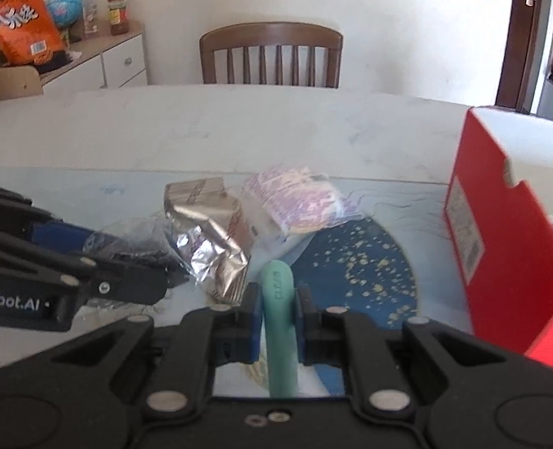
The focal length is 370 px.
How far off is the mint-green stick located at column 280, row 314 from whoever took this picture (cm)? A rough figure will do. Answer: 12
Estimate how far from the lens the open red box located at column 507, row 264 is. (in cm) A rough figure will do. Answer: 20
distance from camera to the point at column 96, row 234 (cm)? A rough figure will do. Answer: 18
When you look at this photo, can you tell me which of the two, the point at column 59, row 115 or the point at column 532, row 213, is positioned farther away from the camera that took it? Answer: point at column 59, row 115
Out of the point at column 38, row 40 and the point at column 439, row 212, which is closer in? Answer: point at column 439, row 212
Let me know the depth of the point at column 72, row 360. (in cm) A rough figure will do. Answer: 7
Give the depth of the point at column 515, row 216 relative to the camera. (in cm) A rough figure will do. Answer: 19
